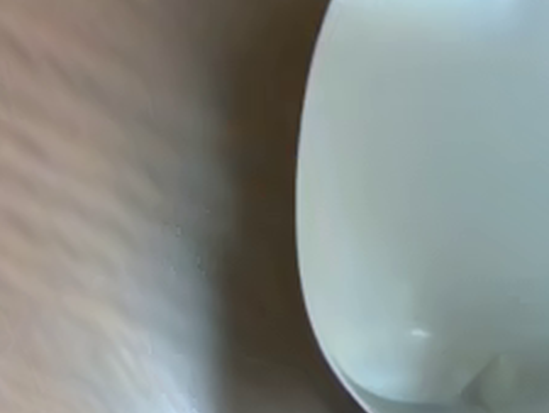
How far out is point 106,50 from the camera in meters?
0.089

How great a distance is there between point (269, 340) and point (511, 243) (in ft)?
0.099

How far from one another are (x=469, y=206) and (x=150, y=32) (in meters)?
0.037

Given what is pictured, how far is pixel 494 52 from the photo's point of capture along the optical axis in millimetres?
75

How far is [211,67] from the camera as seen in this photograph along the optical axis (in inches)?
3.39

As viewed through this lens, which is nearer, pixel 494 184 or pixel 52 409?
pixel 494 184

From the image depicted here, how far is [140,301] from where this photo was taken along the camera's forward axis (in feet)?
0.312

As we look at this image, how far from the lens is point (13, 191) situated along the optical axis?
0.313ft

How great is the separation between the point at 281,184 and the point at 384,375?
24mm

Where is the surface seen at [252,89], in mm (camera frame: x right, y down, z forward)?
(-2, -12, 86)

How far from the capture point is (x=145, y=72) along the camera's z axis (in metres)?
0.088

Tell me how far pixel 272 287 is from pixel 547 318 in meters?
0.031

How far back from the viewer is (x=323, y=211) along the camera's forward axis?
3.32 inches

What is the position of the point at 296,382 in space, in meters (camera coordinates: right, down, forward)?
(0.003, 0.020, 0.093)

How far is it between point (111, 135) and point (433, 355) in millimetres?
42

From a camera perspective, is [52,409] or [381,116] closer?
[381,116]

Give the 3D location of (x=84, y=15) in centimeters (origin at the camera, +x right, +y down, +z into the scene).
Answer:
(-1.8, -1.9, 8.8)

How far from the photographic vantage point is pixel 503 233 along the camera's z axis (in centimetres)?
7.9

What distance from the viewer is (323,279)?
8.6 centimetres

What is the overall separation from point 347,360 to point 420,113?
1.14 inches
